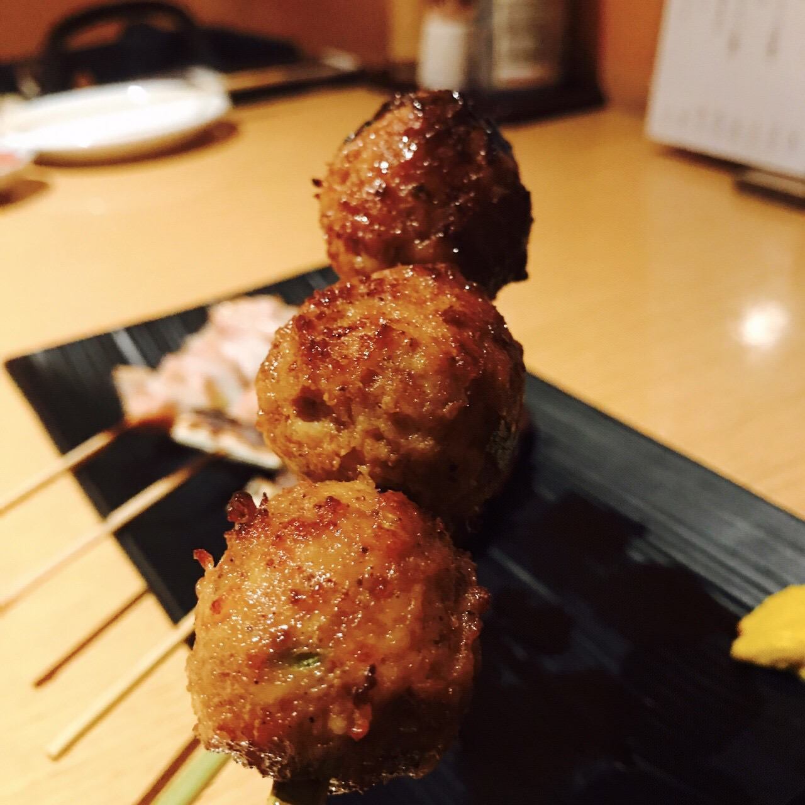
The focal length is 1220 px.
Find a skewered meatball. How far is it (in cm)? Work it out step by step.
Location: (335, 638)
Endpoints: (299, 780), (368, 483)
Size in the image = √((368 - 299)² + (780 - 483)²) = 305 px
Real size ≈ 3.8 cm
Depth = focal length · real size / size in the image = 1220 · 3.8 / 305 = 15.2 cm
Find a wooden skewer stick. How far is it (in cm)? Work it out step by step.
Location: (121, 688)
Endpoints: (48, 756), (195, 616)
Size in the image = √((195 - 48)² + (756 - 616)²) = 203 px
Real size ≈ 3.2 cm
Depth = focal length · real size / size in the image = 1220 · 3.2 / 203 = 19.2 cm
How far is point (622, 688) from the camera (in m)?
0.205
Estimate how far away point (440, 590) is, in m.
0.157
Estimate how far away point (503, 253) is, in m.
0.199
